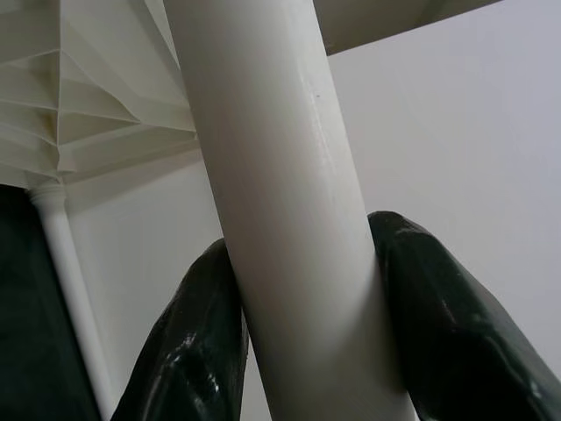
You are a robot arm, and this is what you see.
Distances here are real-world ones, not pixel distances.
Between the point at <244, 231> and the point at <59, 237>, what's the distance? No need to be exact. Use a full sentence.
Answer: The distance of the point at <244, 231> from the point at <59, 237> is about 0.71 metres.
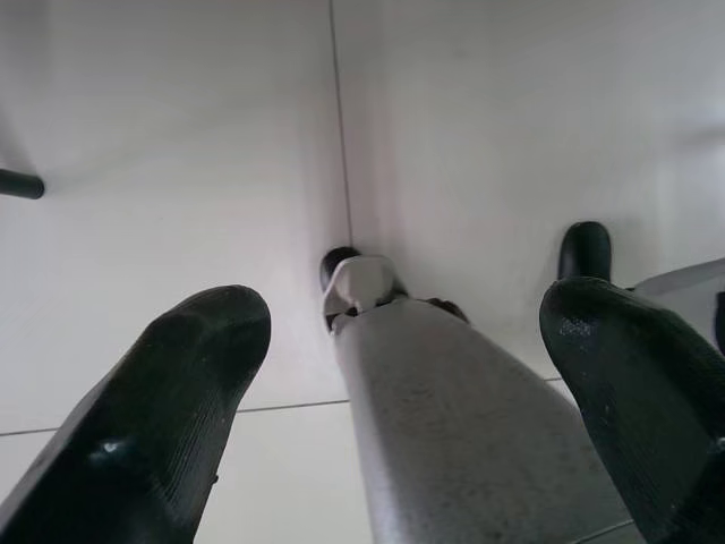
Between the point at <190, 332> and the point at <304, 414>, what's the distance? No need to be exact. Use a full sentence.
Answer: The distance of the point at <190, 332> from the point at <304, 414> is about 0.60 metres.
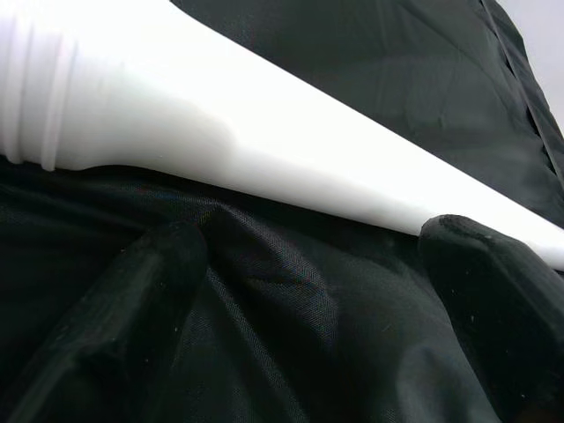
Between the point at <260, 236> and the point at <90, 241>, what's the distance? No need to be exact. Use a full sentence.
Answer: The distance of the point at <260, 236> from the point at <90, 241> is about 0.05 metres.
